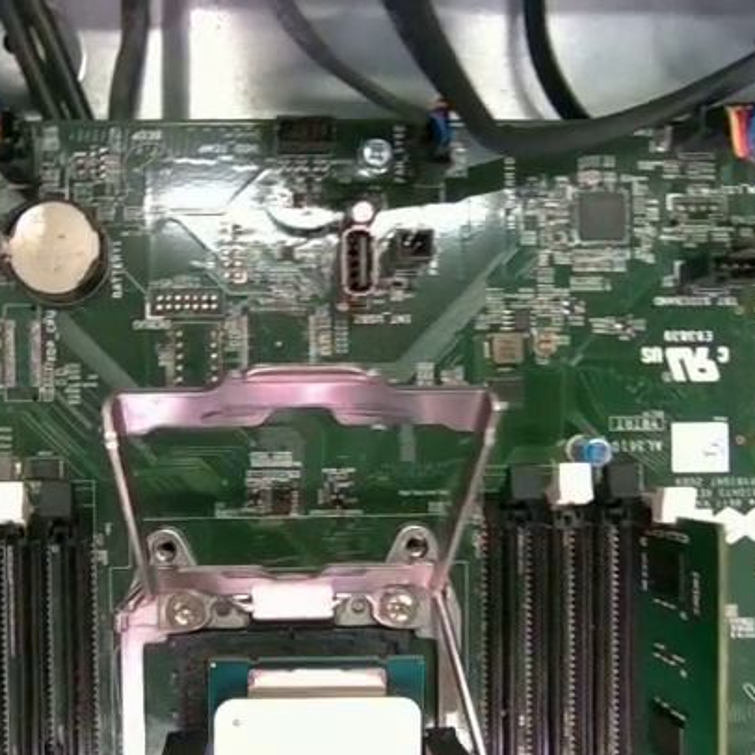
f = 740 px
width of the chip @ (601, 222) in scene (mm): 12
the green circuit board @ (642, 292) camera range (mm): 167
